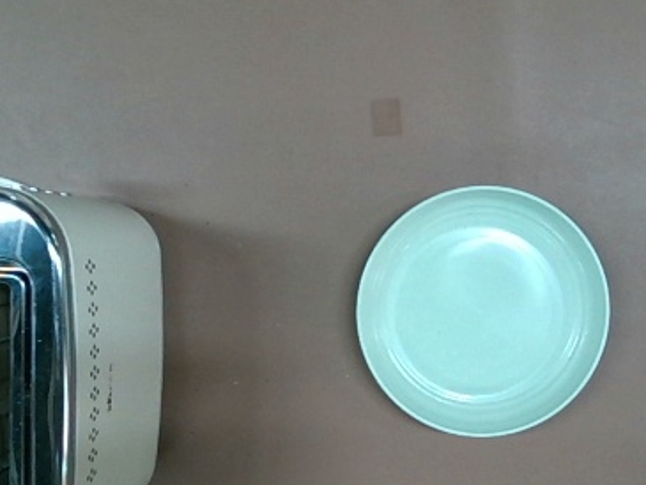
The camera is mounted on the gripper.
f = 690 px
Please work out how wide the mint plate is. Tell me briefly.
Probably around 0.200m.
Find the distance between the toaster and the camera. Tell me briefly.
I'd say 0.436m.
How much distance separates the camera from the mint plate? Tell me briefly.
The camera is 0.554m from the mint plate.
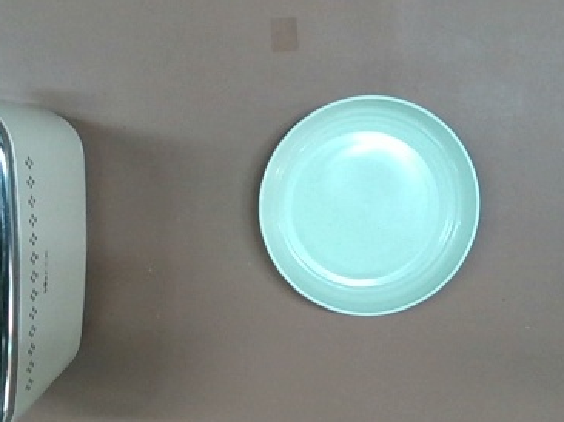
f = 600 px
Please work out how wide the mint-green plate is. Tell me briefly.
Probably around 0.200m.
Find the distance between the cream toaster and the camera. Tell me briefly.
I'd say 0.420m.
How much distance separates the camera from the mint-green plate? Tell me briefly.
The camera is 0.551m from the mint-green plate.
